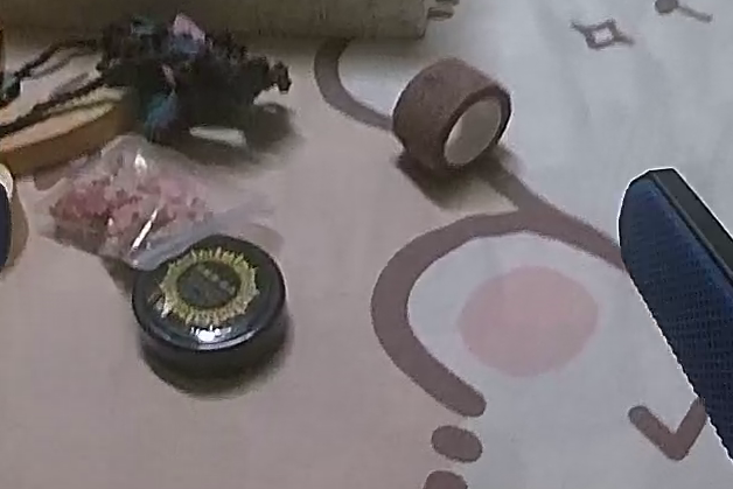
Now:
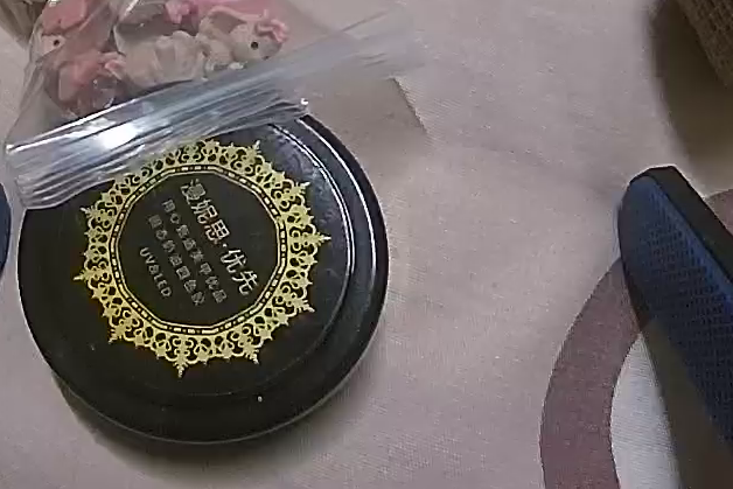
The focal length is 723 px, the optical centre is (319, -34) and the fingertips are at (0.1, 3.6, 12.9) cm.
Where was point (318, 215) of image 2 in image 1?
[250, 261]
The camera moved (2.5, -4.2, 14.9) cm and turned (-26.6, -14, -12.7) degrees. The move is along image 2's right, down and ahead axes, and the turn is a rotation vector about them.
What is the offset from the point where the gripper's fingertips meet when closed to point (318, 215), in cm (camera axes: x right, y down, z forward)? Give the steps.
Match in image 1: (250, 261)
Lens distortion: too large to triangulate
Depth ≈ 8.2 cm
Right of the camera = (x − centre x) × depth / focal length = (318 − 319) × 8.2 / 723 = 0.0 cm
Down from the camera = (y − centre y) × depth / focal length = (215 − (-34)) × 8.2 / 723 = 2.8 cm
From the fingertips = (right, down, depth) − fingertips = (0.0, 2.8, 8.2) − (0.1, 3.6, 12.9) = (-0.1, -0.8, -4.7) cm
Would the fingertips close on that exact spot? no
